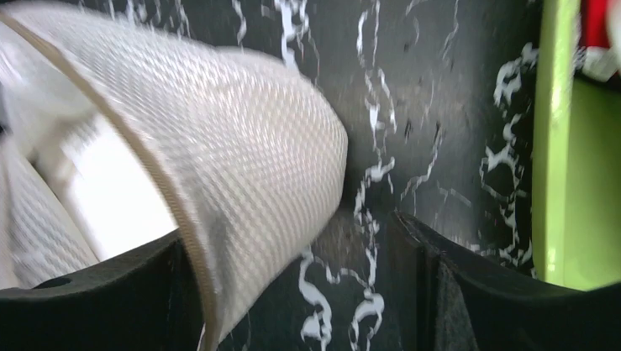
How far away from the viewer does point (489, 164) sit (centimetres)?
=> approx. 24.4 cm
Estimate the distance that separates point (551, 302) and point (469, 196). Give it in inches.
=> approx. 8.7 in
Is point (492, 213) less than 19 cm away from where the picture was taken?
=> nope
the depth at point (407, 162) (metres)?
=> approx. 0.254 m
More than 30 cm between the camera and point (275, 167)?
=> nope
